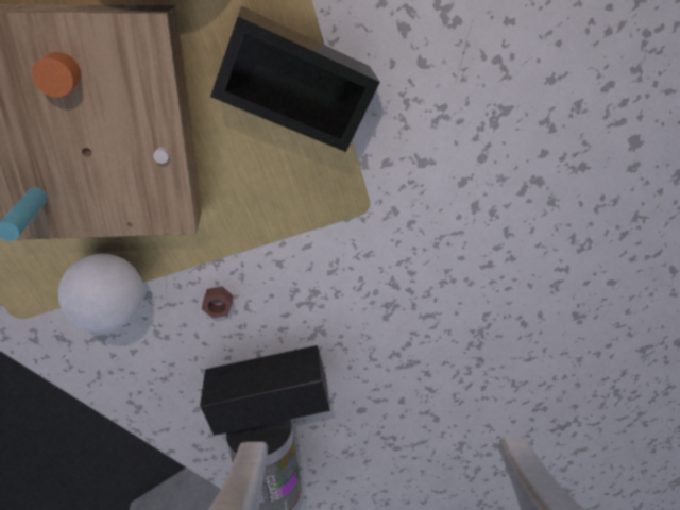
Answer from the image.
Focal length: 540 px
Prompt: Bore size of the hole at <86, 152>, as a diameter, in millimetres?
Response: 7

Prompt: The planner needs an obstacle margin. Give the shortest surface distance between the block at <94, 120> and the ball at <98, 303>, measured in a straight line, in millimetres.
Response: 24

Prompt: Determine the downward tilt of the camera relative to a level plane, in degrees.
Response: 58

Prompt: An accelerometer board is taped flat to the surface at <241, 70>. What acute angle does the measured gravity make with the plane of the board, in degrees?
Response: 90

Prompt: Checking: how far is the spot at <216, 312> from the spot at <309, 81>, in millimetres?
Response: 233

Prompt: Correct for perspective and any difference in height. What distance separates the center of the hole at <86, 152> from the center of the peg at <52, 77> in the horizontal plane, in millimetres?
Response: 57

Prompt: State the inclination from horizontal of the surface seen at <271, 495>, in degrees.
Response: 8

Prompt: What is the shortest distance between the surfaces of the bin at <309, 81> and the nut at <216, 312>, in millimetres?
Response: 181

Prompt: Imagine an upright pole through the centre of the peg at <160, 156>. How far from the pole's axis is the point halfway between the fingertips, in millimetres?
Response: 114

